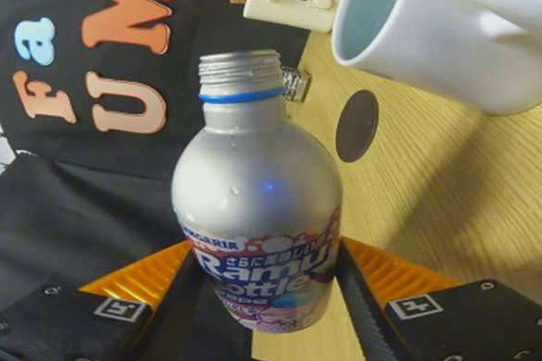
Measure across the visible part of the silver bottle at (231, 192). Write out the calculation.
True span: about 6.2 cm
Opposite edges: (171, 192), (341, 192)
Span in pixels = 341 - 171 = 170 px
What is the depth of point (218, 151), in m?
0.101
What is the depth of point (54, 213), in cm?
113.4
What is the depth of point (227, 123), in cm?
10.1
